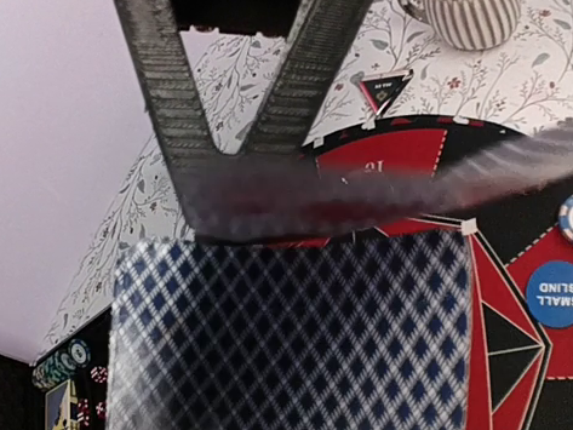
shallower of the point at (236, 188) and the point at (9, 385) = the point at (236, 188)
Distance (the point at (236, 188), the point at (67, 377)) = 506 mm
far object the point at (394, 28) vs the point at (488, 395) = the point at (394, 28)
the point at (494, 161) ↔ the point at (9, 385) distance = 629 mm
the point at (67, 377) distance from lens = 453 mm
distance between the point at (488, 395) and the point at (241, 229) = 249 mm
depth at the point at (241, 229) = 86 mm
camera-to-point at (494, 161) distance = 319 mm
